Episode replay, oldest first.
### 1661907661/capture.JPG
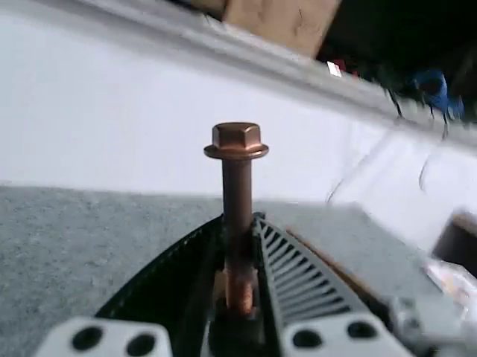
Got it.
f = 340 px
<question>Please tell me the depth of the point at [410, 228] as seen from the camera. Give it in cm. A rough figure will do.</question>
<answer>101 centimeters</answer>
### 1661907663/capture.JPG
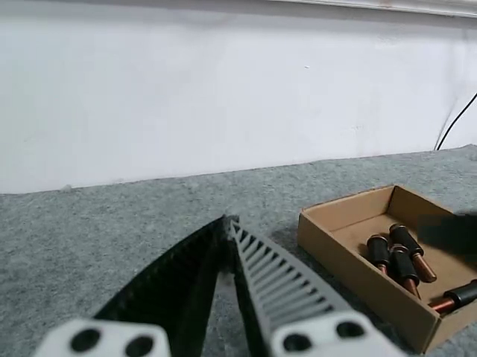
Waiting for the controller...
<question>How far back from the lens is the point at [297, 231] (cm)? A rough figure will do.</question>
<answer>38 centimeters</answer>
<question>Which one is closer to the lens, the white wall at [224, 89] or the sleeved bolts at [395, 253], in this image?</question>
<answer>the sleeved bolts</answer>
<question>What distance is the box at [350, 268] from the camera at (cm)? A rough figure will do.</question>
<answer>30 centimeters</answer>
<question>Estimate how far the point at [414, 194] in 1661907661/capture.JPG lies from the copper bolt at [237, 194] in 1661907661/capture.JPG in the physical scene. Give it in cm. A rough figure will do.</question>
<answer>94 centimeters</answer>
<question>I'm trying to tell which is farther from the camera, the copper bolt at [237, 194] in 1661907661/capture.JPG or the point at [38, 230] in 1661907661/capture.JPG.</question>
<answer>the point at [38, 230] in 1661907661/capture.JPG</answer>
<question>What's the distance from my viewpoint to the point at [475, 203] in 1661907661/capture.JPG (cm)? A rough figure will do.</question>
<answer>116 centimeters</answer>
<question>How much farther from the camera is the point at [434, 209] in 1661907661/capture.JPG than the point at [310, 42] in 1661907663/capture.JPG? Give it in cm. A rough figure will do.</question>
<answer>56 centimeters</answer>
